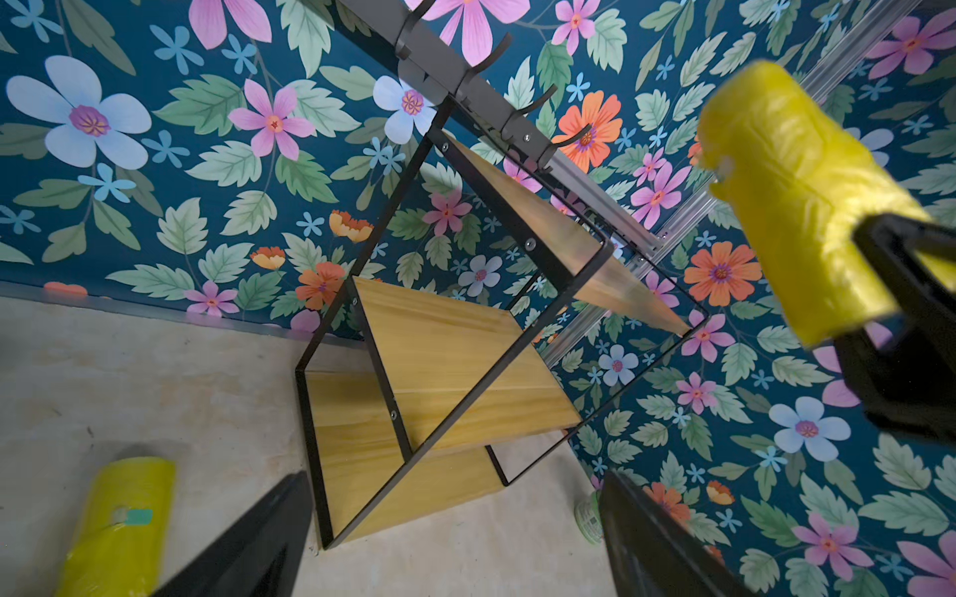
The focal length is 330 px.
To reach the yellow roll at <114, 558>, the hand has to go left.
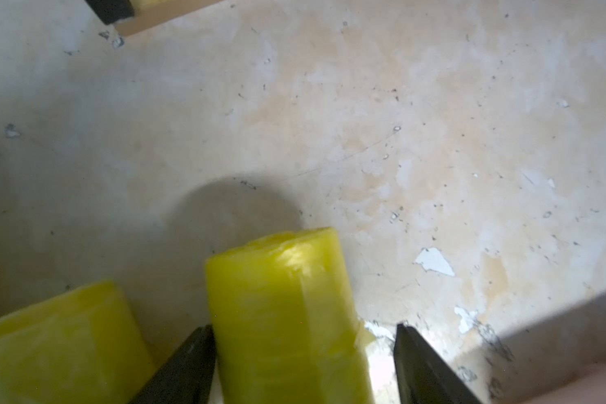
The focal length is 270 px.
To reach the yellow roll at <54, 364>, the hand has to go left.
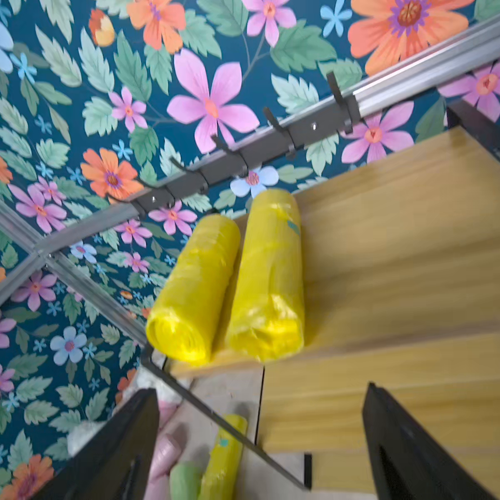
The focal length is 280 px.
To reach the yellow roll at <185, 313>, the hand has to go left.
